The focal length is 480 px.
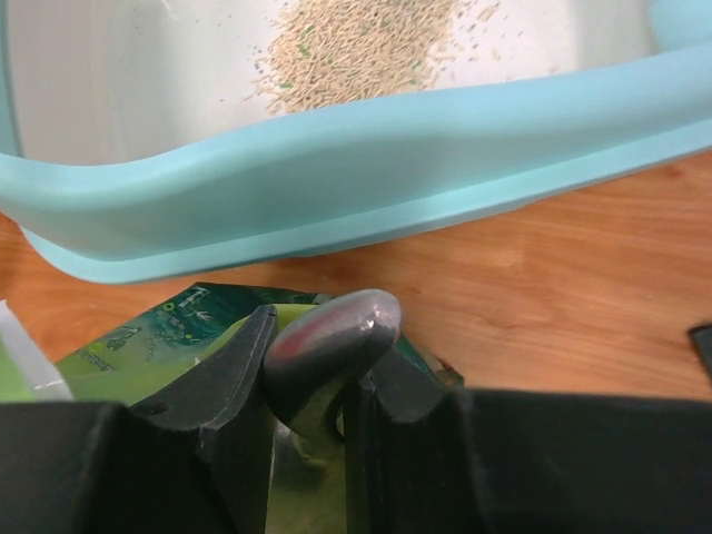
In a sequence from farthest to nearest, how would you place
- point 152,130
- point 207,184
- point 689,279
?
point 152,130 > point 689,279 > point 207,184

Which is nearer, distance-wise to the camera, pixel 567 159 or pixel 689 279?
pixel 567 159

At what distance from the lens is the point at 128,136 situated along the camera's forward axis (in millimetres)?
376

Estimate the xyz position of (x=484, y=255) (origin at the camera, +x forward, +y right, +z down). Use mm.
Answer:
(338, 87, -8)

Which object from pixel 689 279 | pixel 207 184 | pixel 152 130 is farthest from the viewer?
pixel 152 130

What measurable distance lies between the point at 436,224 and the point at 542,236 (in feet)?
0.387

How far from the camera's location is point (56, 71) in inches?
13.05

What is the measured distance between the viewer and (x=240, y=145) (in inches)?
7.55

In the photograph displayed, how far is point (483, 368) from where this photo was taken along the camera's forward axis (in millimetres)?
330

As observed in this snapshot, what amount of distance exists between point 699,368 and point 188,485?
0.352 meters

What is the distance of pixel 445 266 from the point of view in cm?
34.0

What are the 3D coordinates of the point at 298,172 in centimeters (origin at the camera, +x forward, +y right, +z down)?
(20.7, -2.5, -4.1)

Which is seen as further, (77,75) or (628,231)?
(77,75)

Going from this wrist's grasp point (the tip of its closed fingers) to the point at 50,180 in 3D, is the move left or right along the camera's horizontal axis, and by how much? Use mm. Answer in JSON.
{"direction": "left", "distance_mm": 110}

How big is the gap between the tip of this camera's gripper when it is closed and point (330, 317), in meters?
0.069

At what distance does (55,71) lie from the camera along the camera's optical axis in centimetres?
33.1

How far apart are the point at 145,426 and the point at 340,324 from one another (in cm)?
4.4

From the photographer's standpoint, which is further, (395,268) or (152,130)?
(152,130)

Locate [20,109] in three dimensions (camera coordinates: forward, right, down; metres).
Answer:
(0.293, -0.223, -0.105)

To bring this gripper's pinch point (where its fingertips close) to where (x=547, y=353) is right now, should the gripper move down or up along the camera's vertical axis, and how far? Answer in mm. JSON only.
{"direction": "down", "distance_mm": 39}

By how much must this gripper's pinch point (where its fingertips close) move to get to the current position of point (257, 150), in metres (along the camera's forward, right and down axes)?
(0.045, -0.019, -0.065)

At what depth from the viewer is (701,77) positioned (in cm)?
22.1

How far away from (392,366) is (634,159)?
0.204 metres

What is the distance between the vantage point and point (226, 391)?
83 millimetres

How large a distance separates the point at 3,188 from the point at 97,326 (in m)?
0.206

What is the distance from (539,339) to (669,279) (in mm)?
88

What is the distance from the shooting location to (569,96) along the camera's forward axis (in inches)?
8.31
